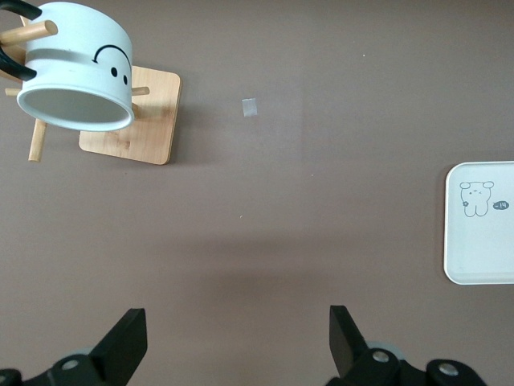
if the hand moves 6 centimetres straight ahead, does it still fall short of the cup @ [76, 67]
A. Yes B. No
A.
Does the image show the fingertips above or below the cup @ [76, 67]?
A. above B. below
B.
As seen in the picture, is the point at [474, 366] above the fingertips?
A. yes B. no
B.
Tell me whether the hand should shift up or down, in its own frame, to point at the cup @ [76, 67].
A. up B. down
A.
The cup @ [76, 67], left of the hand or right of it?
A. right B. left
B.
